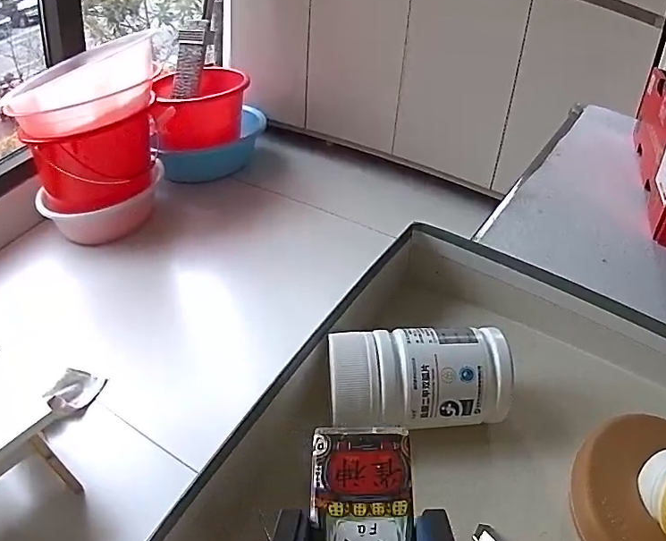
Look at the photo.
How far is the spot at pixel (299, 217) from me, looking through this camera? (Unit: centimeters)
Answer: 133.3
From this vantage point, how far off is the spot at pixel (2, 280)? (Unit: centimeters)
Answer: 114.0
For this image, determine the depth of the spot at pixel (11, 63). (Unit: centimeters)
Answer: 116.4
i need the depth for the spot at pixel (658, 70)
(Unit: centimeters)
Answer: 46.8
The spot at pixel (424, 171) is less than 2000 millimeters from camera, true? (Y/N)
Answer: Y
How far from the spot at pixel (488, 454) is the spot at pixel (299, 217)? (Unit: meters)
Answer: 1.156
